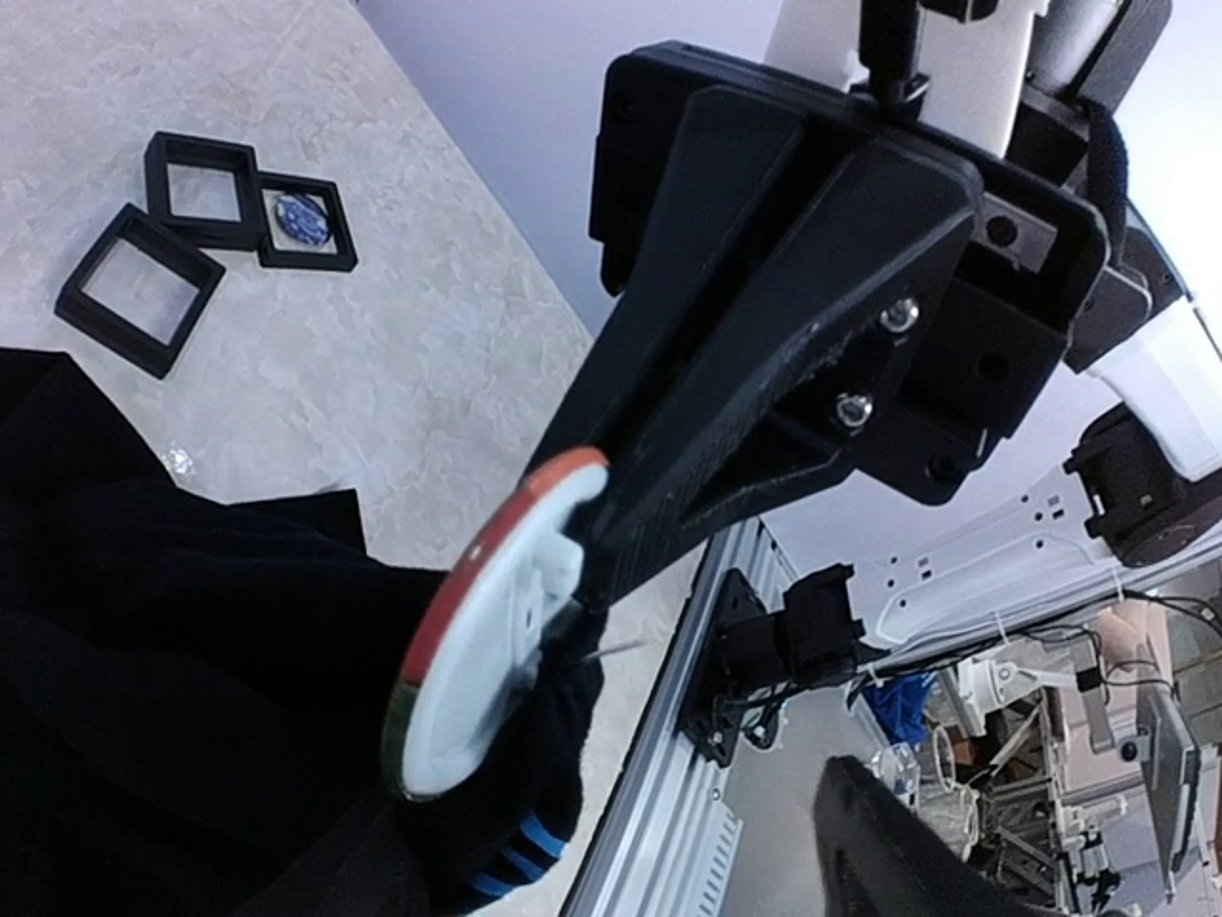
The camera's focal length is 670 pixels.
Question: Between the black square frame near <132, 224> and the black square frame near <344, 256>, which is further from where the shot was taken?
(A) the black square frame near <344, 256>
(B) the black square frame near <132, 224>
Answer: A

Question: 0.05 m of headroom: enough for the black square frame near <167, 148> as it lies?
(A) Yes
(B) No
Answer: A

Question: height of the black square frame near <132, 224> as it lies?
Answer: 0.018 m.

